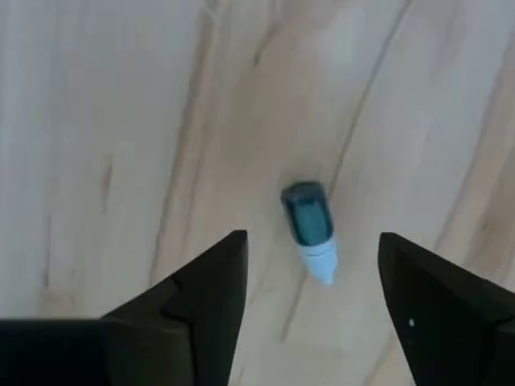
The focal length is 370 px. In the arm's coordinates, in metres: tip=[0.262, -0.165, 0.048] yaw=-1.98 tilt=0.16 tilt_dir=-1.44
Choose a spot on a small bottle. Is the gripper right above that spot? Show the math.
Small bottle: pixel (310, 230)
Spot straight below the gripper: (290, 199)
Gap right in the picture ≈ 0.009 m
Gap up in the picture ≈ -0.013 m
Picture right, in the arm's axes = (cos(yaw), sin(yaw)) = (cos(-1.98), sin(-1.98)) = (-0.398, -0.917)
Picture up, in the arm's axes = (-sin(yaw), cos(yaw)) = (0.917, -0.398)
Move = gap right · picture right + gap up · picture up = 0.009 · (-0.398, -0.917) + (-0.013) · (0.917, -0.398) = (-0.016, -0.003) m
New position = tip + move = (0.262, -0.165) + (-0.016, -0.003) = (0.246, -0.168) m
Distance to move = √((-0.016)² + (-0.003)²) = 0.016 m
Lined up (within 0.02 m)? 0.016 < 0.02, so yes
